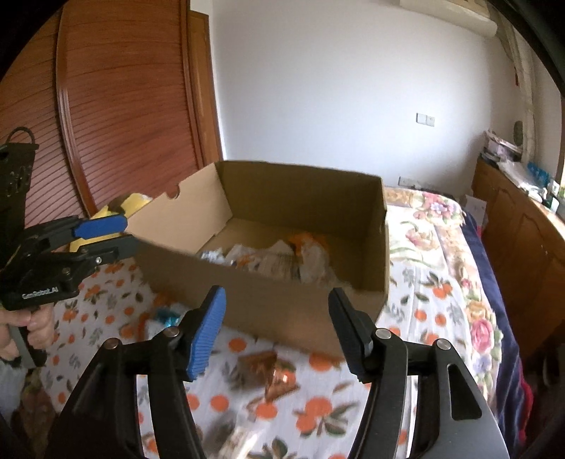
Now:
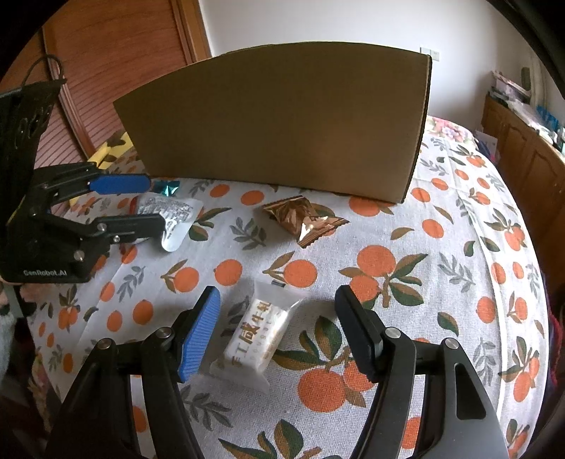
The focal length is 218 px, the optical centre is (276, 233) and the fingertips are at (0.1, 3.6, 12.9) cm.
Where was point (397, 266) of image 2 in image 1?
[333, 410]
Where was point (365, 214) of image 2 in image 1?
[319, 369]
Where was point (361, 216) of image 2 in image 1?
[315, 372]
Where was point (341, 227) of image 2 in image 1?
[298, 381]
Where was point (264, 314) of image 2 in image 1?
[241, 438]
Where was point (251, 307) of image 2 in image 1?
[234, 432]
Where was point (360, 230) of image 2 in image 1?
[311, 383]
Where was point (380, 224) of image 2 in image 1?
[328, 379]
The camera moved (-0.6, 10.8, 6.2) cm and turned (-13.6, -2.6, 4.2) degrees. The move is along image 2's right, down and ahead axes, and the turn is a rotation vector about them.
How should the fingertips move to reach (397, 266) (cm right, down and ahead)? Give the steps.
Match in image 1: (333, 410)
Lens distortion: too large to triangulate
Estimated depth ~ 12.8 cm
Right of the camera ~ 8.0 cm
Down from the camera ~ 2.2 cm
From the fingertips = (right, down, depth) - fingertips = (8.0, 2.2, 12.8) - (0.1, 3.6, 12.9) = (7.9, -1.4, -0.1) cm
Between the fingers? no
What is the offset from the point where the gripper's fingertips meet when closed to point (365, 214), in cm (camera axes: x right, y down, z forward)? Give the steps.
Match in image 1: (319, 369)
Lens distortion: too large to triangulate
Estimated depth ~ 16.1 cm
Right of the camera ~ 6.9 cm
Down from the camera ~ -1.4 cm
From the fingertips = (right, down, depth) - fingertips = (6.9, -1.4, 16.1) - (0.1, 3.6, 12.9) = (6.8, -5.0, 3.2) cm
Between the fingers? no
